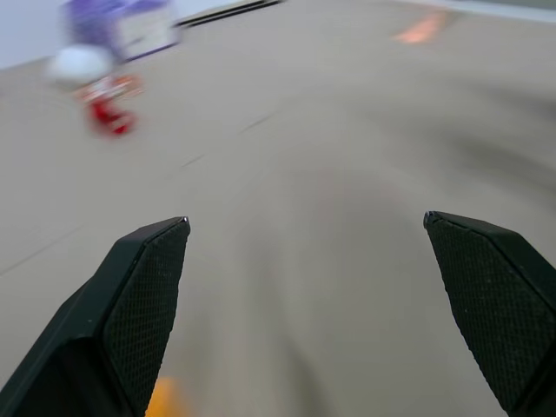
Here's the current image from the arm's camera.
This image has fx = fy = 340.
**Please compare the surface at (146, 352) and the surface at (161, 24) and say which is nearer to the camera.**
the surface at (146, 352)

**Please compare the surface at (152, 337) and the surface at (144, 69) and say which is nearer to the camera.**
the surface at (152, 337)

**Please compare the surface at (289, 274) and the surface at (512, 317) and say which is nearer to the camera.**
the surface at (512, 317)

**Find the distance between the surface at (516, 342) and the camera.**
0.064 m

